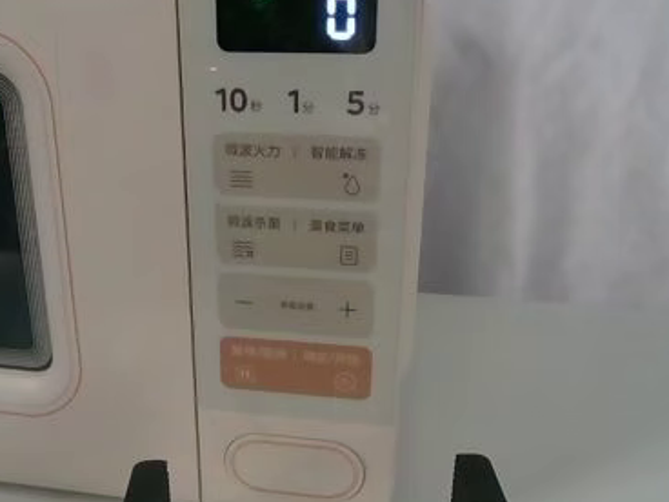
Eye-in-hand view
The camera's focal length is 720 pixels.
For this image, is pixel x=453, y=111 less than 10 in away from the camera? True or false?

false

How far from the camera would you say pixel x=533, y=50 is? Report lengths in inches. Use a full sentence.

The distance between the lens and pixel x=533, y=50 is 22.6 in.

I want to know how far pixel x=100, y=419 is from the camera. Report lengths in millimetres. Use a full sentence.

From where the picture was taken, pixel x=100, y=419 is about 296 mm away.

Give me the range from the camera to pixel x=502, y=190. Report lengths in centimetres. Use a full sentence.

Pixel x=502, y=190 appears at a camera distance of 61.4 cm.

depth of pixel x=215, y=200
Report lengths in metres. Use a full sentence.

The camera sees pixel x=215, y=200 at a depth of 0.255 m.

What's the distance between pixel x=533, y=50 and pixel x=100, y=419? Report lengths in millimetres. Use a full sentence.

The real-world distance between pixel x=533, y=50 and pixel x=100, y=419 is approximately 442 mm.

